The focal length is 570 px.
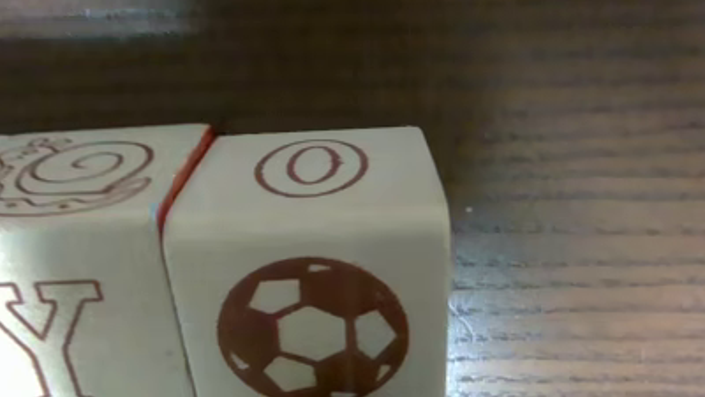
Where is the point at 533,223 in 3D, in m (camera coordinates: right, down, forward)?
(0.029, 0.004, 0.092)

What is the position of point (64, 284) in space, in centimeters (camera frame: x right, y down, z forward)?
(-3.1, 0.9, 6.1)

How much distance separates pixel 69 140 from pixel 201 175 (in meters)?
0.025

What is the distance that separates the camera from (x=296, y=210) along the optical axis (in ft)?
0.200

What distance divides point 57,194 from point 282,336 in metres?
0.030

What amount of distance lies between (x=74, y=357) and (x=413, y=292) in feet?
0.132

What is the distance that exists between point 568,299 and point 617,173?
0.023 m

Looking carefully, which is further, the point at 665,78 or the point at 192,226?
the point at 665,78

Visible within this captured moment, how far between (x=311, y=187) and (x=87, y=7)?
4.2 cm

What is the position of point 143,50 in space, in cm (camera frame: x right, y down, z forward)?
(-2.9, -2.1, 8.0)

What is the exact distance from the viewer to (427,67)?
82mm

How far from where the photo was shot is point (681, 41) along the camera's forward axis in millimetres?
80

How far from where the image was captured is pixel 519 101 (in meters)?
0.084

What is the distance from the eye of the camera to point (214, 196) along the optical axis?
6.5cm

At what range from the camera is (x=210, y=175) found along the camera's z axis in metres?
0.070

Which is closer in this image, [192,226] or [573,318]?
[192,226]

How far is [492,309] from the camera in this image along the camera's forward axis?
0.099 m

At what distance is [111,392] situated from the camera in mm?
68

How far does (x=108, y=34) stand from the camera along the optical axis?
7.9 cm

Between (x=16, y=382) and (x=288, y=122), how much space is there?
49 millimetres
